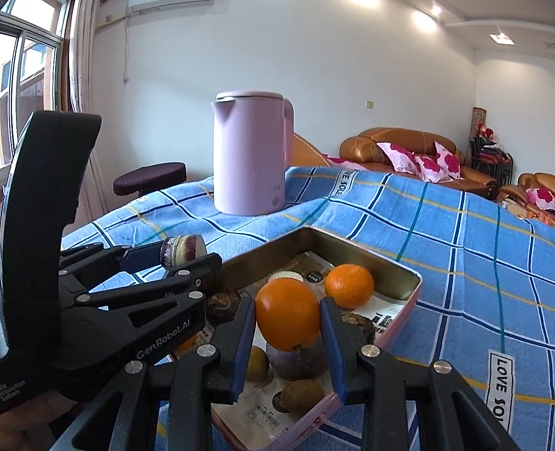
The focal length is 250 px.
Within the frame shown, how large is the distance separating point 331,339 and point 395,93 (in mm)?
3217

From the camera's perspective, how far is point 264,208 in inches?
16.98

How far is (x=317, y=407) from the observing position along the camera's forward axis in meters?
0.099

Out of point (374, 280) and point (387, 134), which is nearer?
point (374, 280)

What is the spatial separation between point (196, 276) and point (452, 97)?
423.0 centimetres

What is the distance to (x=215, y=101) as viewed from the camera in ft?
1.192

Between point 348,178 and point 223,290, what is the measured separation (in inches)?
13.33

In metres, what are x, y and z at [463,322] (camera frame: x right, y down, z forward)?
(0.189, 0.095, 0.181)

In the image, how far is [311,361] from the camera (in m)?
0.138

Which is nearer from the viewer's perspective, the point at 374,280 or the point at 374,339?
the point at 374,339

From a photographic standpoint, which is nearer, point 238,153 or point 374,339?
point 374,339

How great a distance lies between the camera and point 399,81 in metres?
2.384

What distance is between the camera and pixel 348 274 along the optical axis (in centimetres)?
21.6

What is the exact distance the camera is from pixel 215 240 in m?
0.351

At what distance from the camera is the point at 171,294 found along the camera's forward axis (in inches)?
4.66

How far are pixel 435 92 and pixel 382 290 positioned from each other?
3.719m

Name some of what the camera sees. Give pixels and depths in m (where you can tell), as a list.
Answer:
- tray [412, 290]
- purple fruit [296, 362]: 0.137 m

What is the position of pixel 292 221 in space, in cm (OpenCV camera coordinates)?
(2.4, -0.6, 38.6)
